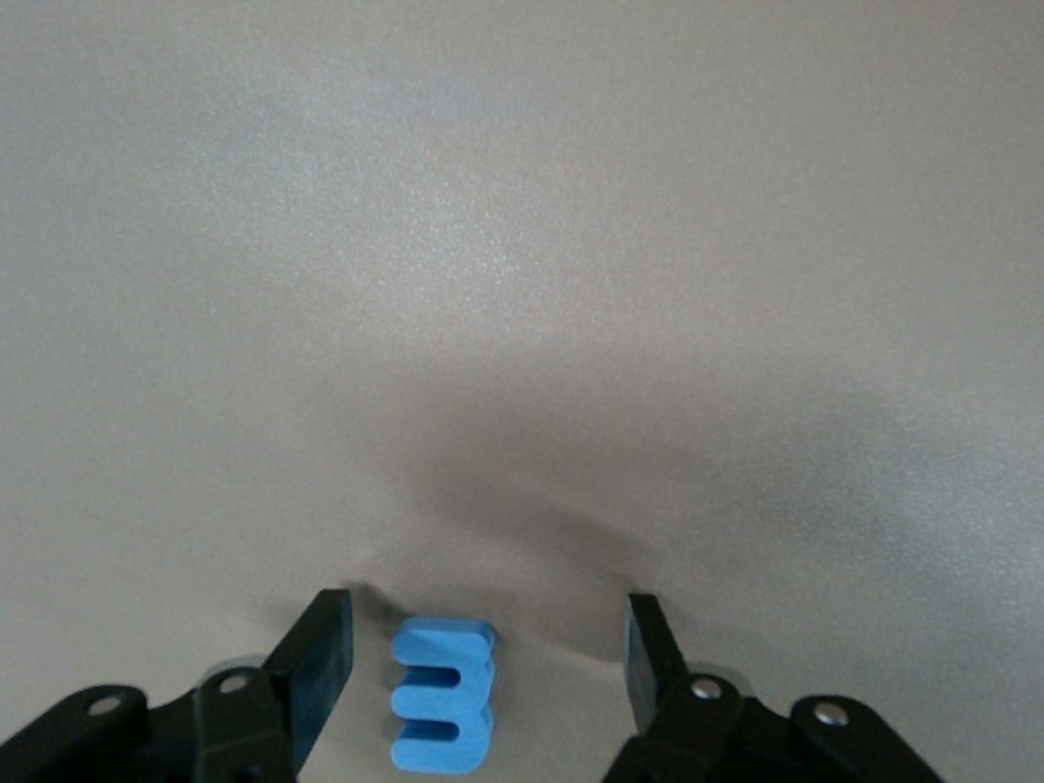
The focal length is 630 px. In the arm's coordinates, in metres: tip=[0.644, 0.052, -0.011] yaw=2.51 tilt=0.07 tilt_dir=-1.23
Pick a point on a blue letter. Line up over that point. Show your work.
Blue letter: pixel (442, 694)
Where the gripper would land: (487, 637)
Gap right in the picture ≈ -0.009 m
Gap up in the picture ≈ -0.009 m
Picture right, in the arm's axes = (cos(yaw), sin(yaw)) = (cos(2.51), sin(2.51)) = (-0.807, 0.590)
Picture up, in the arm's axes = (-sin(yaw), cos(yaw)) = (-0.590, -0.807)
Move = gap right × picture right + gap up × picture up = -0.009 × (-0.807, 0.590) + (-0.009) × (-0.590, -0.807) = (0.013, 0.002) m
New position = tip + move = (0.644, 0.052) + (0.013, 0.002) = (0.657, 0.054) m
Distance to move = √(0.013² + 0.002²) = 0.013 m
Lined up before moving (within 0.02 m)? 0.013 < 0.02, so yes
